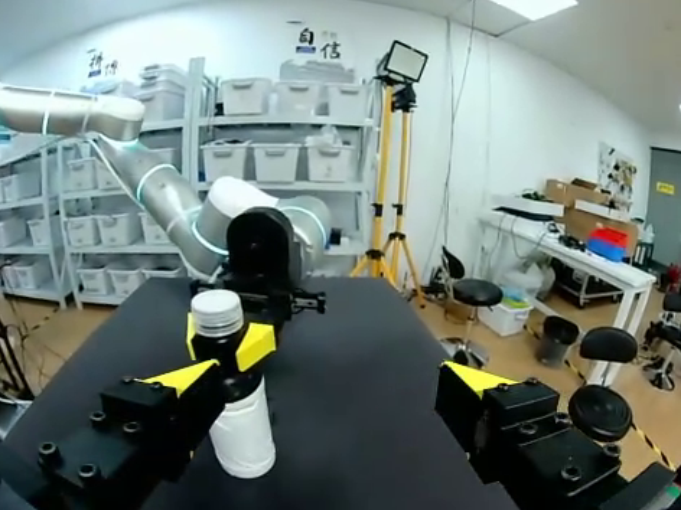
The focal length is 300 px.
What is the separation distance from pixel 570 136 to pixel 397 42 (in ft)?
8.222

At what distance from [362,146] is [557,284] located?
2.507 m

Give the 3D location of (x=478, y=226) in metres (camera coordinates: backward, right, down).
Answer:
(-2.563, 1.254, -0.262)

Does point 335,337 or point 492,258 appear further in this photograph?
point 492,258

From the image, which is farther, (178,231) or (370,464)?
(178,231)

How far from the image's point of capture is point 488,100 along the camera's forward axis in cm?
223.2

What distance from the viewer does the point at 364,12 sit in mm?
1896

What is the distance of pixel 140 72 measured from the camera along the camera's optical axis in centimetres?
139.9

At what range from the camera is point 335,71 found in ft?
6.685

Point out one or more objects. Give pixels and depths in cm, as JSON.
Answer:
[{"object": "bottle", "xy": [241, 419], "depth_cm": 21.7}]

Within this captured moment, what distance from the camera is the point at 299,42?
75.84 inches

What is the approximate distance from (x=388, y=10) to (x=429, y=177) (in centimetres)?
151.6

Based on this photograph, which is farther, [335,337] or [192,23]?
[192,23]

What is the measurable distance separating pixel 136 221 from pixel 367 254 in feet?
5.114

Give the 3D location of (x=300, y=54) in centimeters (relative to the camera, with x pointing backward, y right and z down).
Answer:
(-195.9, -29.5, -155.5)

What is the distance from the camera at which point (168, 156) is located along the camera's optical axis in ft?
5.241

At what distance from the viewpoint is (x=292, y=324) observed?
1.913 ft

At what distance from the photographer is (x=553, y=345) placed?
1.506 m
